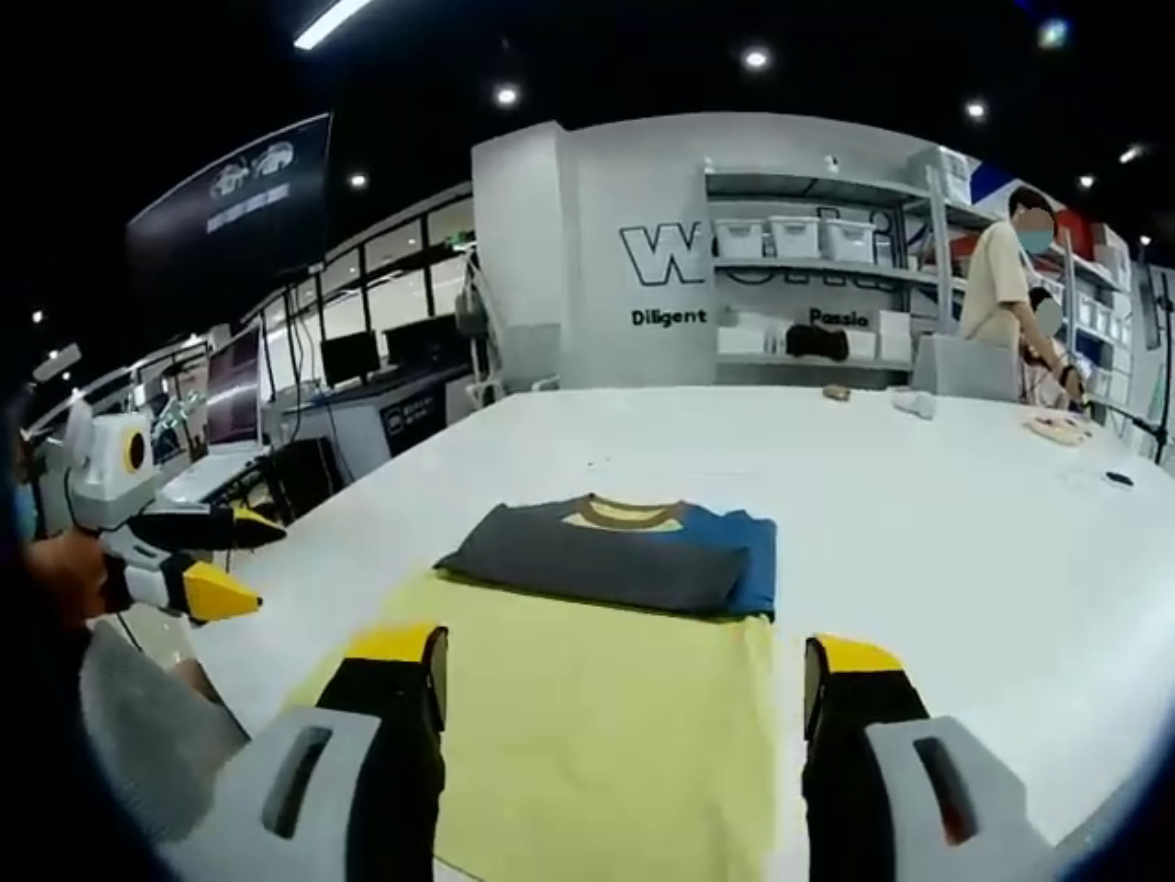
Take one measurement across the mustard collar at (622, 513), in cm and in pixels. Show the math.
True span ≈ 12.9 cm
Endpoints: (576, 509), (680, 518)
Span in the image = √((680 - 576)² + (518 - 509)²) = 104 px
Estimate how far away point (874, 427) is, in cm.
67.7
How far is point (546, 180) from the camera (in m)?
2.141
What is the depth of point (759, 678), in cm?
22.5
